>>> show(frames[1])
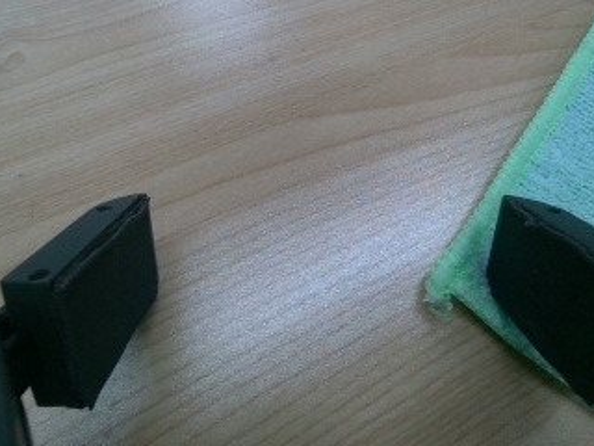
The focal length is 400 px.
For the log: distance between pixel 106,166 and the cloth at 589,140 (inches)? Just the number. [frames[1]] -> 5.3
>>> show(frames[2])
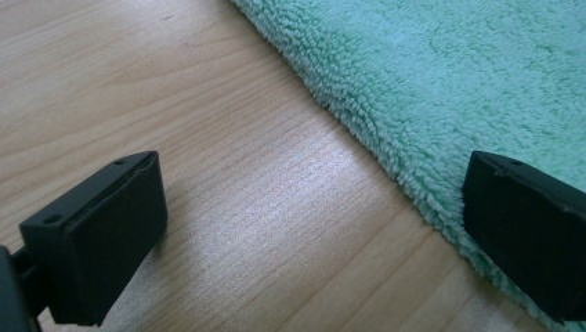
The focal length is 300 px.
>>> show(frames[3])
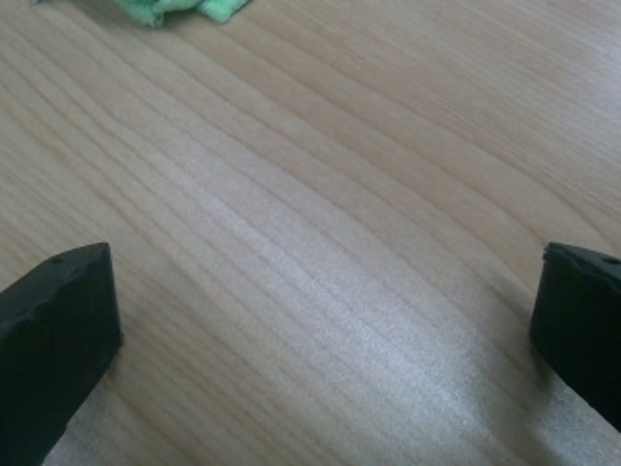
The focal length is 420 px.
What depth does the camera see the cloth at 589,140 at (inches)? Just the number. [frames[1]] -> 4.4
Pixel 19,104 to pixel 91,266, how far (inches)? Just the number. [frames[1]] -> 3.4
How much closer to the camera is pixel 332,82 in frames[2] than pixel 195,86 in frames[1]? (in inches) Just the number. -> 1.2
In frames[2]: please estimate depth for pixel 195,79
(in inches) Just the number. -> 4.6
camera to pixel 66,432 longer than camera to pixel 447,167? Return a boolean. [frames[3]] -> False
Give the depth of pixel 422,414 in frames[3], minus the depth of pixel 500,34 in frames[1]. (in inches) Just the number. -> -1.9
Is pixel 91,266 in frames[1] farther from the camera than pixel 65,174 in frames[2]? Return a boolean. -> False
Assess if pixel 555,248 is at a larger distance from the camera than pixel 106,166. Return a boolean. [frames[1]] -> False
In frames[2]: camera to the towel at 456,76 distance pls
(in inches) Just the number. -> 4.0
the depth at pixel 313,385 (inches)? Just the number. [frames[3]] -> 3.6
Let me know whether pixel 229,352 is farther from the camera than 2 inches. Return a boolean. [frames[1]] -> True
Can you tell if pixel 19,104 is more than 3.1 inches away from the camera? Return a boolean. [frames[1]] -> True
